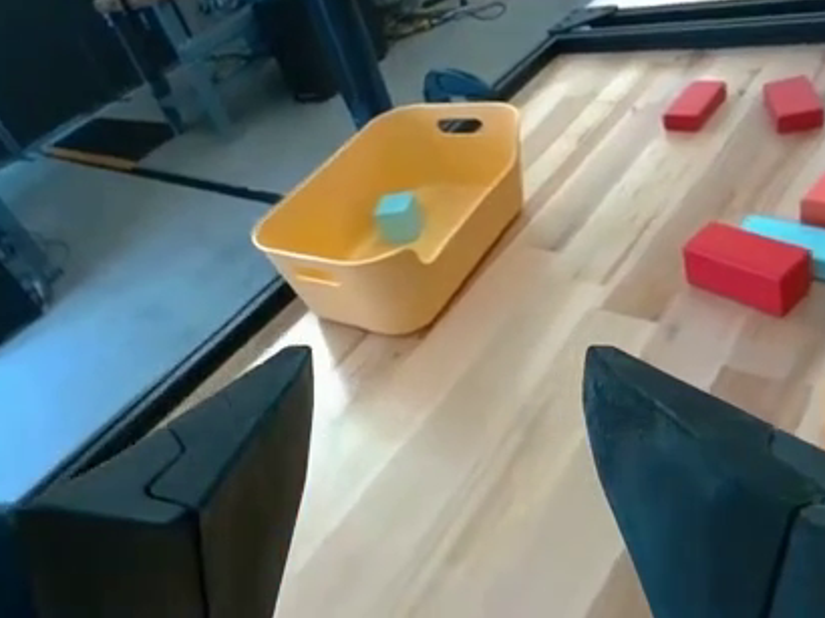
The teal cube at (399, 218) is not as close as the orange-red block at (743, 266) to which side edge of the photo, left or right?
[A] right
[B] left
A
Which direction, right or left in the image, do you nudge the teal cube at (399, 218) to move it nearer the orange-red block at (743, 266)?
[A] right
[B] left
A
